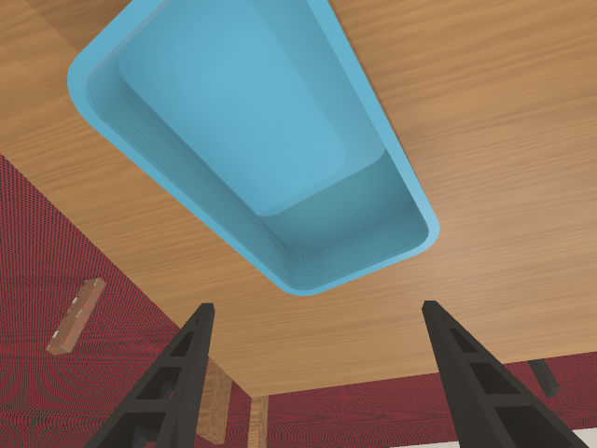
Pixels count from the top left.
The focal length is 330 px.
depth check: the tray at pixel (x=259, y=133) beyond the spot at pixel (x=47, y=341)? Return a boolean.

false

Now find how far the tray at pixel (x=259, y=133) is from the spot at pixel (x=208, y=229). Round it.

roughly 0.11m

Say which is nearer to the lens: the spot at pixel (x=29, y=85) or the spot at pixel (x=9, y=242).

the spot at pixel (x=29, y=85)

How much distance separates the camera from the spot at pixel (x=312, y=57)? Round it.

roughly 0.20m

Seen from the camera, which is farther off, the spot at pixel (x=208, y=229) or the spot at pixel (x=502, y=106)?

the spot at pixel (x=208, y=229)

distance camera the spot at pixel (x=245, y=271)
Round it.

roughly 0.33m

